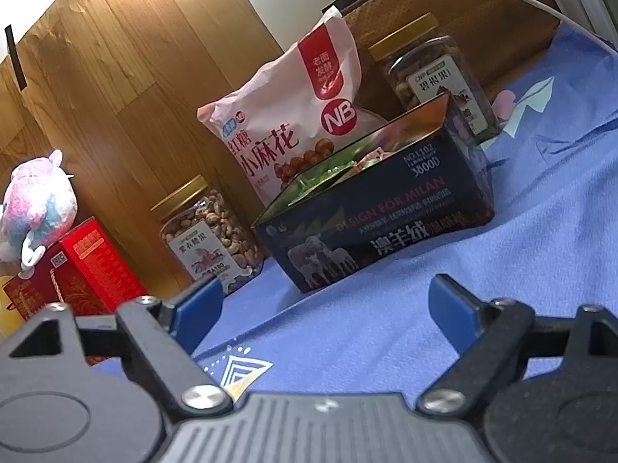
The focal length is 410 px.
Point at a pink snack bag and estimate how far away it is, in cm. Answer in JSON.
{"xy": [291, 124], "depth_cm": 47.6}
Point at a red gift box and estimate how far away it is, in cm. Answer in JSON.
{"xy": [77, 275], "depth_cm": 48.6}
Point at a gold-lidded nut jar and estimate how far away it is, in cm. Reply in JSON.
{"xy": [208, 232], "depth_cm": 49.7}
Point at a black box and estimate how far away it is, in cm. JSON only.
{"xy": [378, 227], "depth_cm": 32.3}
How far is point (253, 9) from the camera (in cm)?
51.8
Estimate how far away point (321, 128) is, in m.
0.462
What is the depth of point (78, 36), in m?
0.520
